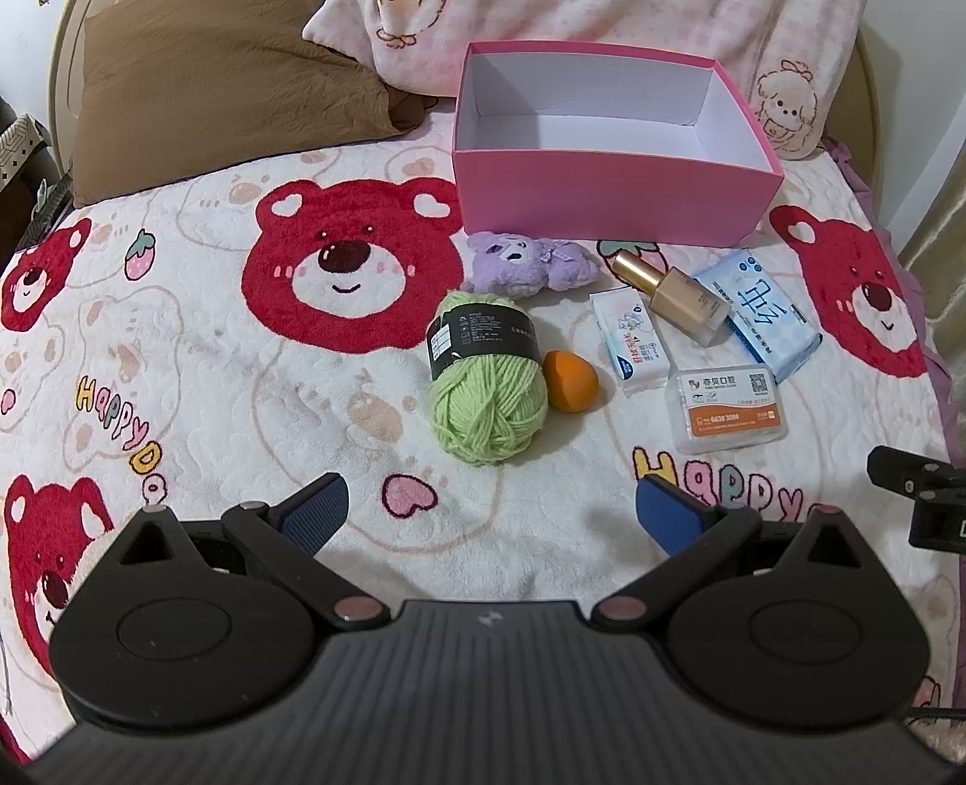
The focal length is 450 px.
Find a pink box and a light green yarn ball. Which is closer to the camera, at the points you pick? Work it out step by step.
Pink box: at (541, 170), depth ≈ 32.5 cm
Light green yarn ball: at (488, 401), depth ≈ 26.8 cm
Depths: 26.8 < 32.5
Closer to the camera: light green yarn ball
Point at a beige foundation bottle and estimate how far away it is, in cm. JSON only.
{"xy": [679, 298], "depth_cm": 34.5}
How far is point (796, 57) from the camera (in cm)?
34.4
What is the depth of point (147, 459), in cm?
30.9
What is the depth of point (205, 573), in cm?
6.0
